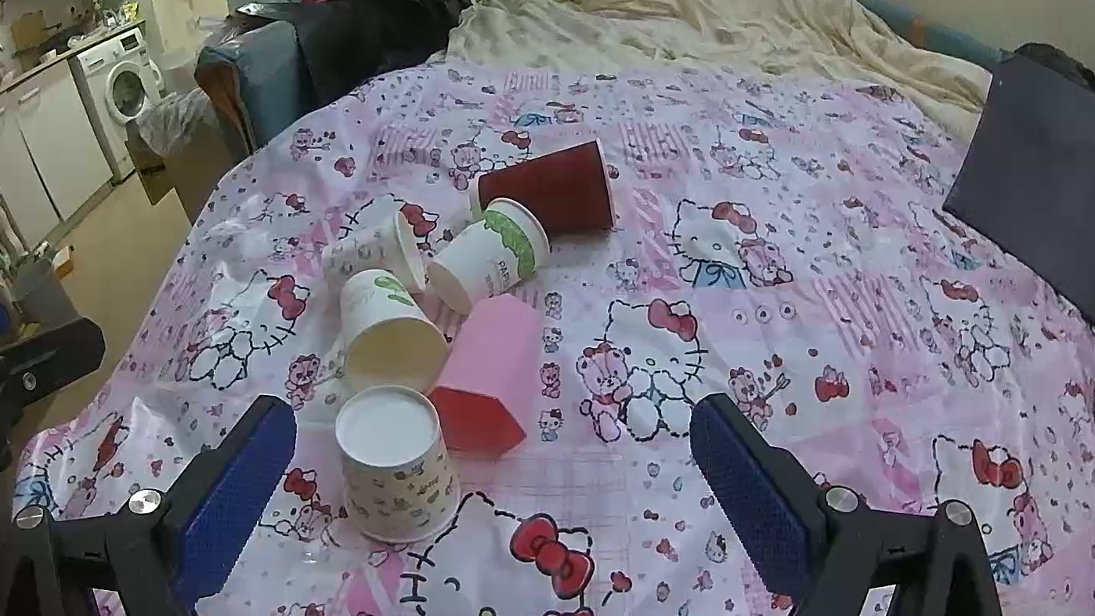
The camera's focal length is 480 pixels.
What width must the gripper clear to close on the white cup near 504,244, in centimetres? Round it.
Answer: 6 centimetres
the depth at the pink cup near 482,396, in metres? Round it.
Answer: 0.26 metres
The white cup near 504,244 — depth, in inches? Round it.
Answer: 15 inches
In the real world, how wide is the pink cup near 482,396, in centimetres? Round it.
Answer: 6 centimetres
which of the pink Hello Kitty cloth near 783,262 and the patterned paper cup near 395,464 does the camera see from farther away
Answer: The pink Hello Kitty cloth
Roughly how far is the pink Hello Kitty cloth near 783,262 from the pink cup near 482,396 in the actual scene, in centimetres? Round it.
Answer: 32 centimetres
